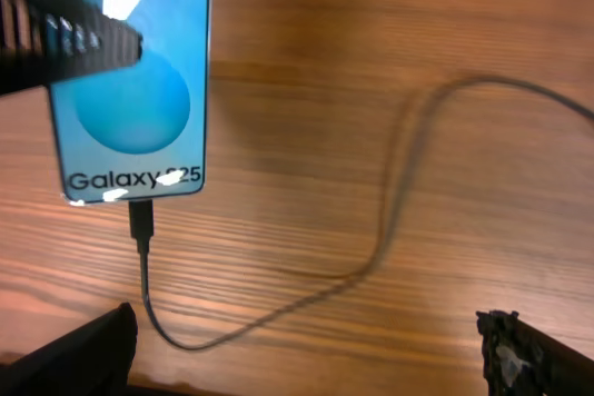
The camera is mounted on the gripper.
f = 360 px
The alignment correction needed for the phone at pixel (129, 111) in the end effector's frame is 87 mm to the left and 36 mm up.
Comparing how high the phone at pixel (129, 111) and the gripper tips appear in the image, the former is higher.
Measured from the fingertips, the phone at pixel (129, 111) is 138 mm away.
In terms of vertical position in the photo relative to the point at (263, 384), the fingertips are further up.
